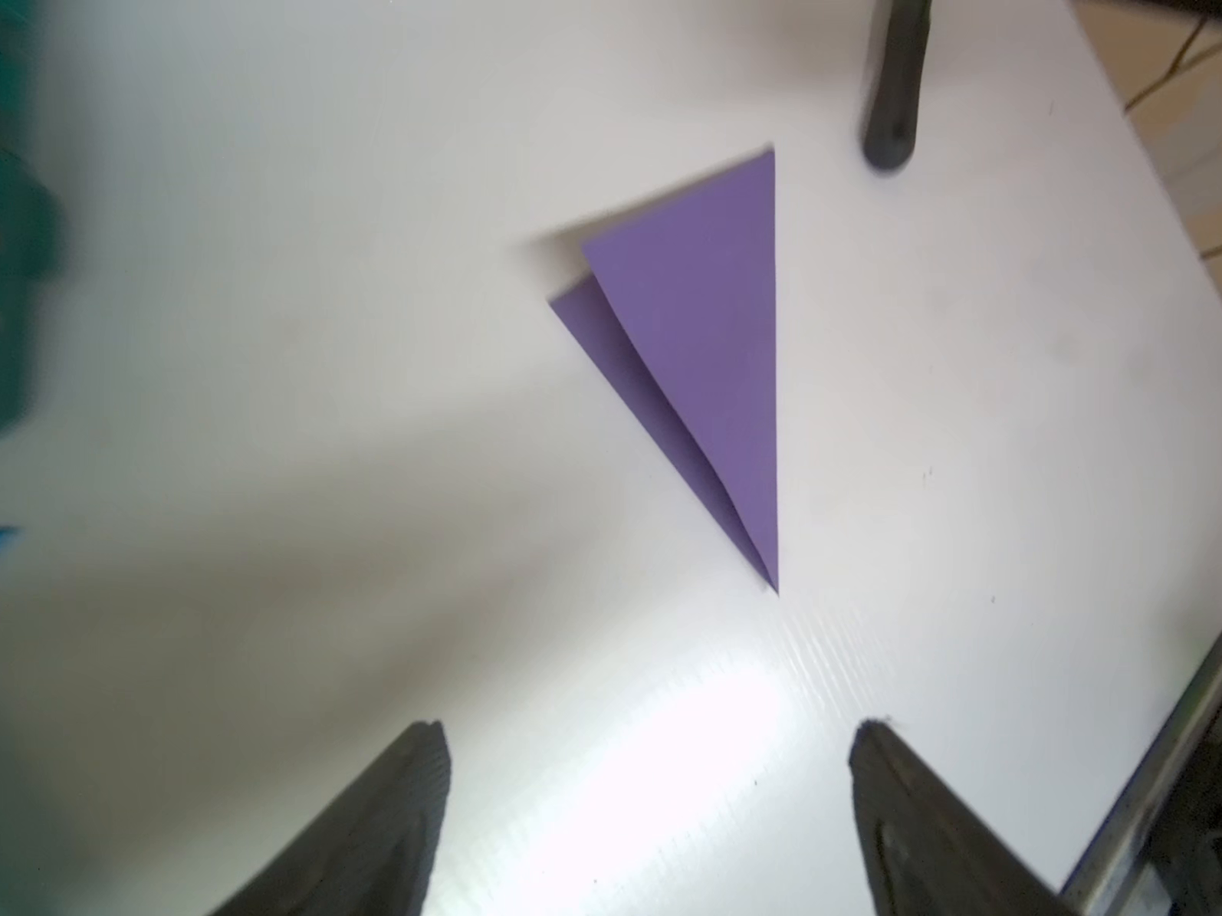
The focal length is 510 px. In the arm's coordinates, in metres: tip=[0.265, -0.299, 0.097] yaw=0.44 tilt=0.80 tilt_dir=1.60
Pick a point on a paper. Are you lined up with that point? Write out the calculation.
Paper: pixel (701, 352)
Spot straight below the gripper: (552, 680)
Gap right in the image ~ 0.058 m
Gap up in the image ~ 0.120 m
Image right, in the arm's axes = (cos(yaw), sin(yaw)) = (cos(0.44), sin(0.44)) = (0.905, 0.426)
Image up, in the arm's axes = (-sin(yaw), cos(yaw)) = (-0.426, 0.905)
Move = gap right * image right + gap up * image up = 0.058 * (0.905, 0.426) + 0.120 * (-0.426, 0.905) = (0.001, 0.133) m
Goal = tip + move = (0.265, -0.299) + (0.001, 0.133) = (0.266, -0.166) m
Length of the move = sqrt(0.001**2 + 0.133**2) = 0.133 m
Lined up (within 0.02 m)? 0.133 >= 0.02, so no
